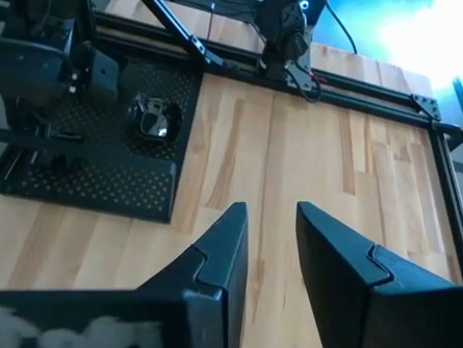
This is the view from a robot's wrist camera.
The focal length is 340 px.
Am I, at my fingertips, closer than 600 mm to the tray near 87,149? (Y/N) Y
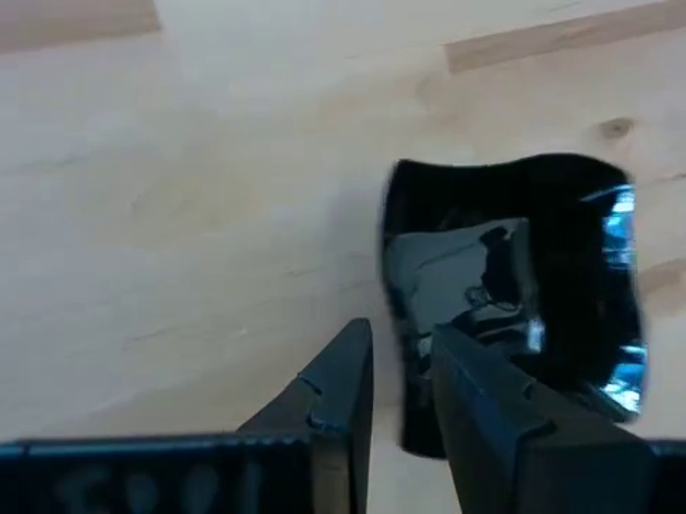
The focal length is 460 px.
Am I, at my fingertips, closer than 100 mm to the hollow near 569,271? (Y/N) Y
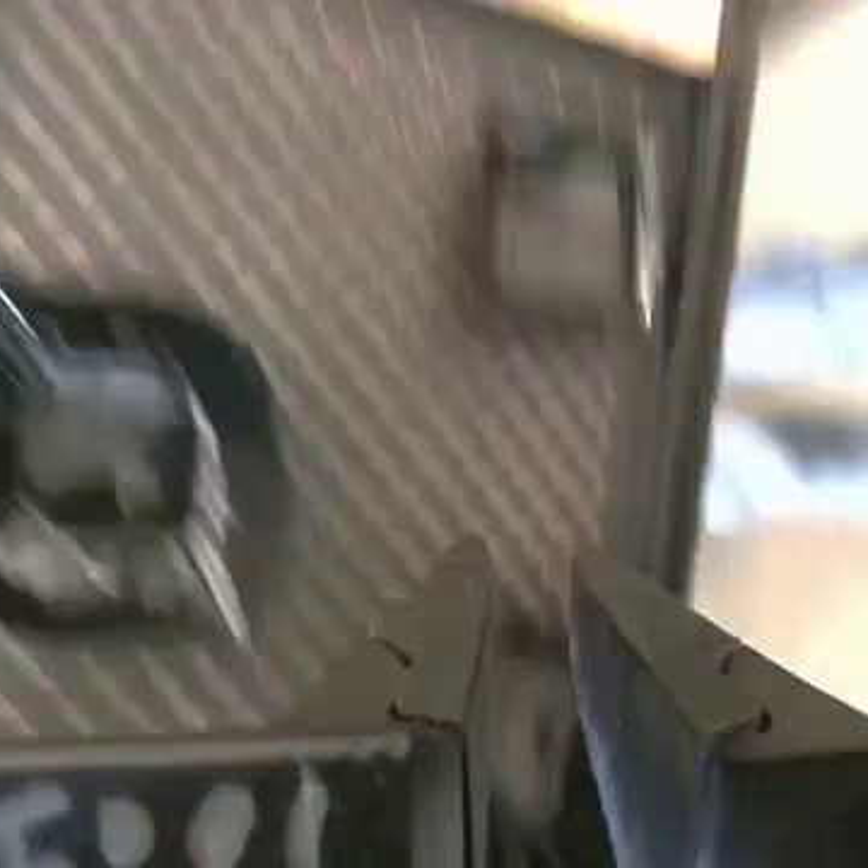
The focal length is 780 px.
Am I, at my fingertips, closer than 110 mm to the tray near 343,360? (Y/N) N
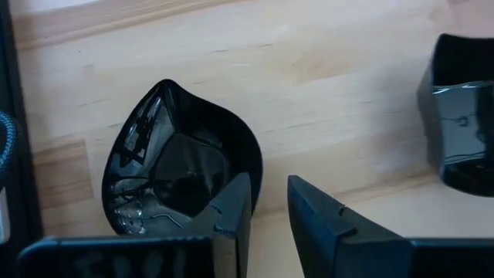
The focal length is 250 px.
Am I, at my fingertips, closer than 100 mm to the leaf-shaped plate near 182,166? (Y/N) Y
